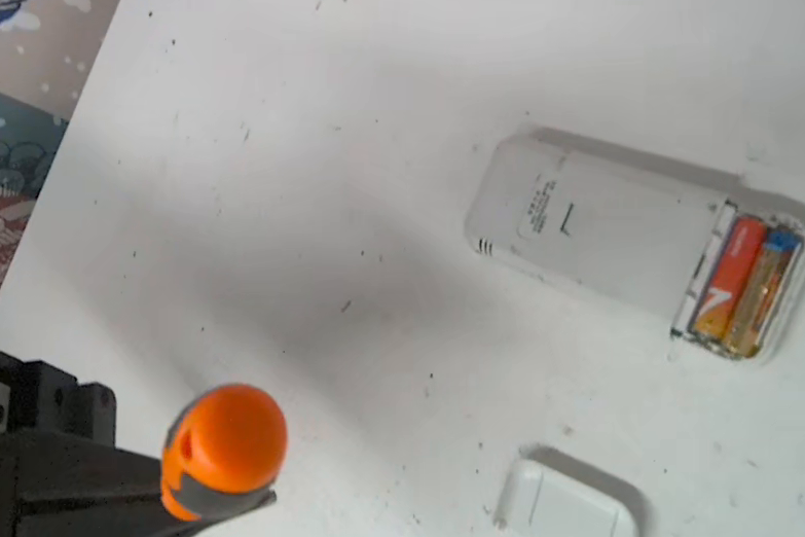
[request] How far are the orange battery at (x=741, y=248) and the orange-handled screwdriver at (x=227, y=436) from each other?
1) 0.106m 2) 0.197m
[reply] 2
[request] will need to grip the orange-handled screwdriver, how wide is it
1) 0.012m 2) 0.056m 3) 0.026m 4) 0.006m
[reply] 3
[request] For this image, determine the depth of the orange battery at (x=741, y=248).
1) 0.245m 2) 0.135m
[reply] 1
